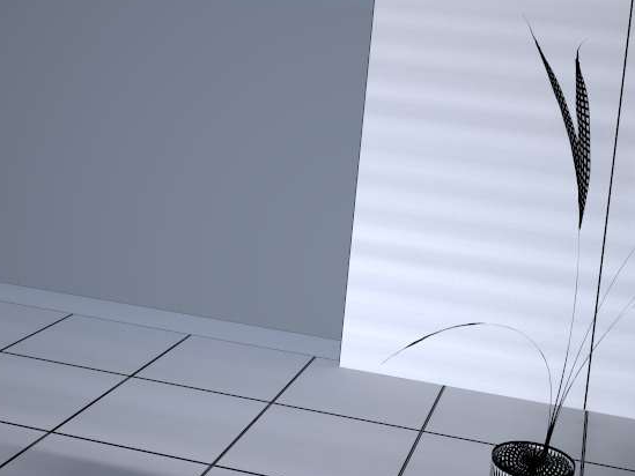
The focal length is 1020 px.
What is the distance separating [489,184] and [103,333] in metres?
1.88

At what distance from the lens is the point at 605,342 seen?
4.25 metres

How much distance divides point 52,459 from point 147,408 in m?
0.52

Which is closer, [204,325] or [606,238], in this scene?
[606,238]

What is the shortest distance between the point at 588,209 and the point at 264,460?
1.64 metres

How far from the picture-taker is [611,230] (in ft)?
13.6

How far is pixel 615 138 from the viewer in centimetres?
408

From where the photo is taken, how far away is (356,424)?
4.00 meters

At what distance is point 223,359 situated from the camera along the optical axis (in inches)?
180

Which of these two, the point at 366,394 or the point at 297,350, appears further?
the point at 297,350

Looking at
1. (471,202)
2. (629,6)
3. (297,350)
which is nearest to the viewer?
(629,6)

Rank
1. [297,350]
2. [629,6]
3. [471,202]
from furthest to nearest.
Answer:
[297,350] → [471,202] → [629,6]

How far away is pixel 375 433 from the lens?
3932mm

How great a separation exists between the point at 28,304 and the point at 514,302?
7.75 ft

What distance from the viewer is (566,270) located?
13.9 ft

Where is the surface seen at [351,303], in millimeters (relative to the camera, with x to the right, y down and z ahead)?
(150, 280, 4536)

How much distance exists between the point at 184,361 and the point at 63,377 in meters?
0.53

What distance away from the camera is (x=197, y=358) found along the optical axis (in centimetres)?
456

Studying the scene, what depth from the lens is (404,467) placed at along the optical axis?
368 cm

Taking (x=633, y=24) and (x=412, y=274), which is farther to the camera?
(x=412, y=274)

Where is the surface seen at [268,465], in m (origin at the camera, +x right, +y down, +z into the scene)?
(-0.16, 0.76, 3.61)

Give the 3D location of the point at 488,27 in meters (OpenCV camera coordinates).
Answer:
(0.71, -0.87, 4.13)

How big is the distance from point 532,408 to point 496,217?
796 mm
